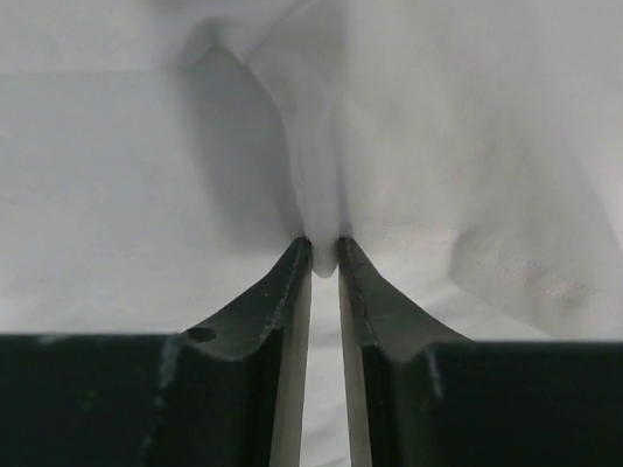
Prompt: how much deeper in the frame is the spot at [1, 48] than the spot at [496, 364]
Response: 81 mm

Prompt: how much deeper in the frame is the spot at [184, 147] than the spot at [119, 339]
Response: 101 mm

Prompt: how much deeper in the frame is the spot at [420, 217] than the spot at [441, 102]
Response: 22 mm

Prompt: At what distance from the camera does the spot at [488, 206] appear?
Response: 151 mm

